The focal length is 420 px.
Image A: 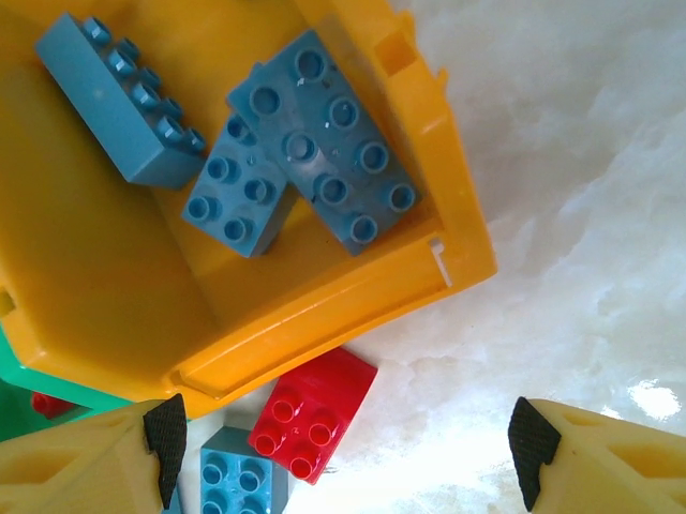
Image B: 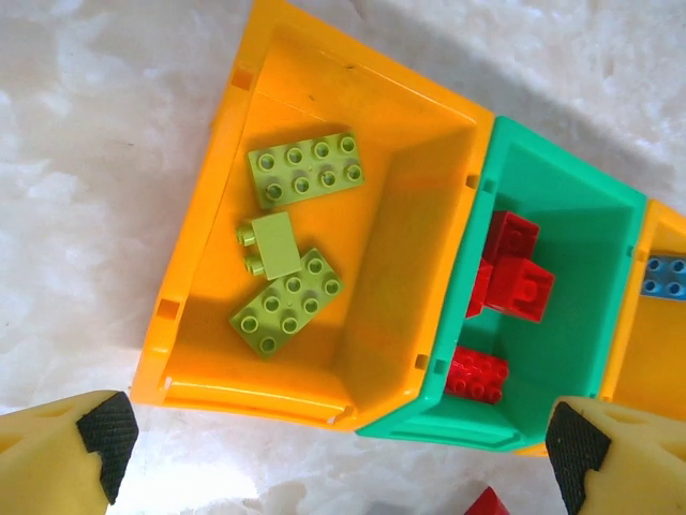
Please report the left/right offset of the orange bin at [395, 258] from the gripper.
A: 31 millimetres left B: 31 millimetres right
B
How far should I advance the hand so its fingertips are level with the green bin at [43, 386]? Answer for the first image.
22 millimetres.
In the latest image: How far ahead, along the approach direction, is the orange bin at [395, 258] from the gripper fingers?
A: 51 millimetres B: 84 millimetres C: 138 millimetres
C
